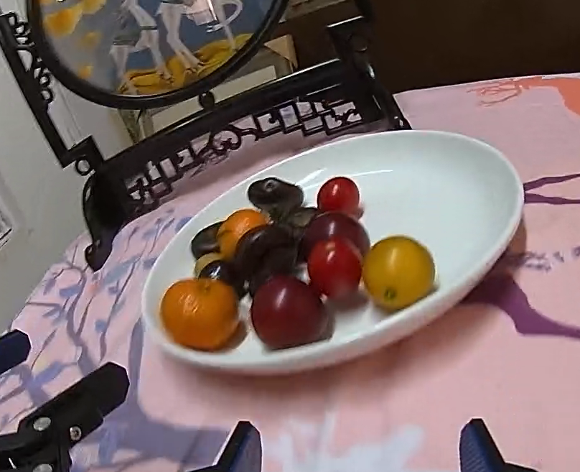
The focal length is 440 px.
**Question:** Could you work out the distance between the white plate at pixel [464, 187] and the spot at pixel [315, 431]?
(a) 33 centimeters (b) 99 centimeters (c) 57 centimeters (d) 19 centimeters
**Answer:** (d)

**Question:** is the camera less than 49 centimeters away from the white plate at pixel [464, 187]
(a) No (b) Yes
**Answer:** (b)

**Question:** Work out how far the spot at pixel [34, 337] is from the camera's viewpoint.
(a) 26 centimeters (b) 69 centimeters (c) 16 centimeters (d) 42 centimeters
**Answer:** (d)

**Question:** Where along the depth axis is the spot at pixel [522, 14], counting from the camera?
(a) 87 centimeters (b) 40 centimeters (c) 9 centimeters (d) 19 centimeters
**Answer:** (a)

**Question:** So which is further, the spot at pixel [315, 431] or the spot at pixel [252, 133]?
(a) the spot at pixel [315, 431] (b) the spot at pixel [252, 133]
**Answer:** (b)

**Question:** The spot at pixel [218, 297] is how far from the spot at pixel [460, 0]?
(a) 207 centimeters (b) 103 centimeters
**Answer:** (b)

